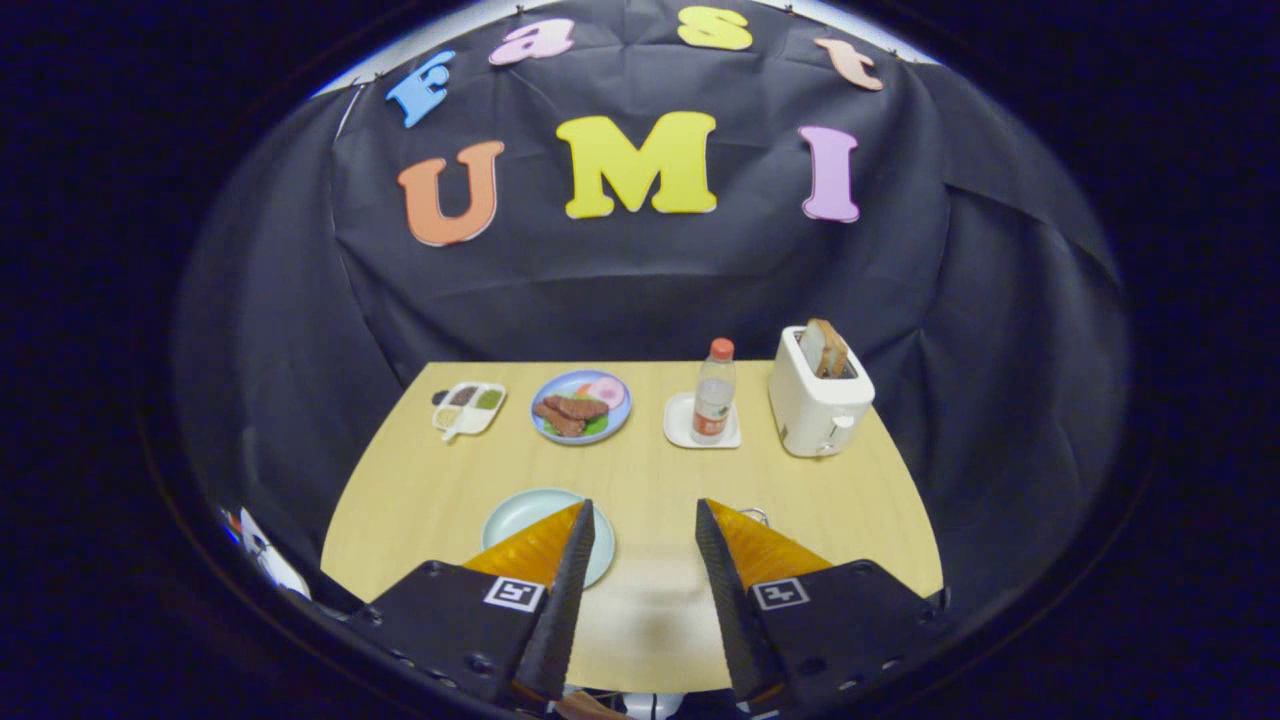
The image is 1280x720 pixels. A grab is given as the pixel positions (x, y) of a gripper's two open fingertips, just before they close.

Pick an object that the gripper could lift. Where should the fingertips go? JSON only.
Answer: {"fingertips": [[695, 358], [743, 359]]}

